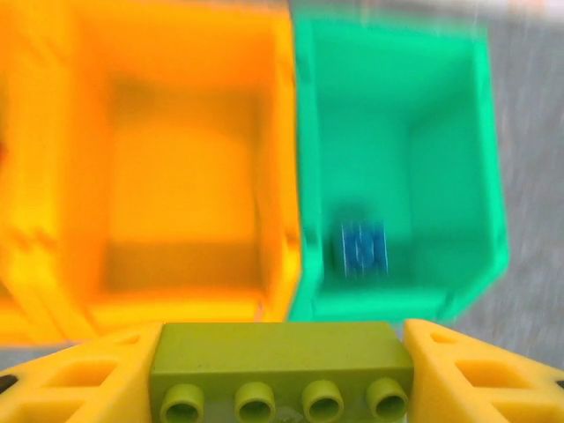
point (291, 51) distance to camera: 18.5 centimetres
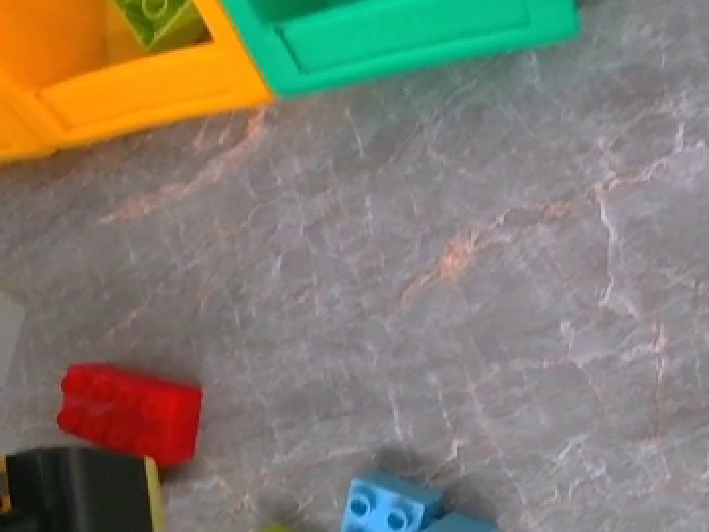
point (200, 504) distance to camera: 36.6 centimetres
